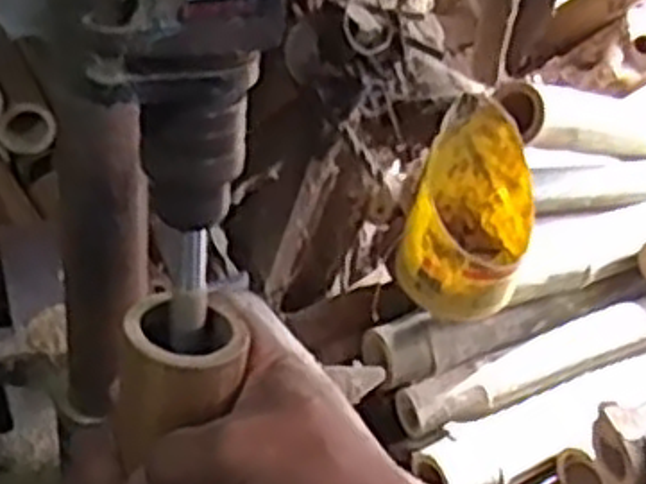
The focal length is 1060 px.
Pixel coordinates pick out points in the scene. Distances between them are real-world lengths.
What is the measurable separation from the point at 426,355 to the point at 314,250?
0.156 m

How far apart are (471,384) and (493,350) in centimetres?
4.6

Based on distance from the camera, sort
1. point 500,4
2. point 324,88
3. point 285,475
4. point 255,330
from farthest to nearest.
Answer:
1. point 500,4
2. point 324,88
3. point 255,330
4. point 285,475

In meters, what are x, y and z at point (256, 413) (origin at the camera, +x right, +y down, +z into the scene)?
(-0.027, 0.069, 0.427)

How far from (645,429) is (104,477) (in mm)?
483

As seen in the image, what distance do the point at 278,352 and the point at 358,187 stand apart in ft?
1.629

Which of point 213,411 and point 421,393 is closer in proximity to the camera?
point 213,411

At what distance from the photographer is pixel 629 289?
1.058m

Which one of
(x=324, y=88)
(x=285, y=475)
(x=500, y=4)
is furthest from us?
(x=500, y=4)

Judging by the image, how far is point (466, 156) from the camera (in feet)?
2.707

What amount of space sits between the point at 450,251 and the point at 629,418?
0.628ft

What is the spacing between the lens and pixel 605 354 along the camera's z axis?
0.988 metres

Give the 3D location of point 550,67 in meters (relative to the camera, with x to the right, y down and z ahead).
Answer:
(0.335, -0.258, 1.575)

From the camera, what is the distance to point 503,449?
0.919 metres

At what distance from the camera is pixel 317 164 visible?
84.8cm

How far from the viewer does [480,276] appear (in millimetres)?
772

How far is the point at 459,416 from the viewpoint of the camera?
931 mm

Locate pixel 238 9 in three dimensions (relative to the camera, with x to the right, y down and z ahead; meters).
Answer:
(-0.029, -0.080, 0.366)

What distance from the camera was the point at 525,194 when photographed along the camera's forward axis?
0.814m

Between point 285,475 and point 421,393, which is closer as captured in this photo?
point 285,475

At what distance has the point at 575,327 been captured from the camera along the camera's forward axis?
1.003 m

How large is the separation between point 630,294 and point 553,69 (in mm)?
593

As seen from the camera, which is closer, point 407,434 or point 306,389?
point 306,389
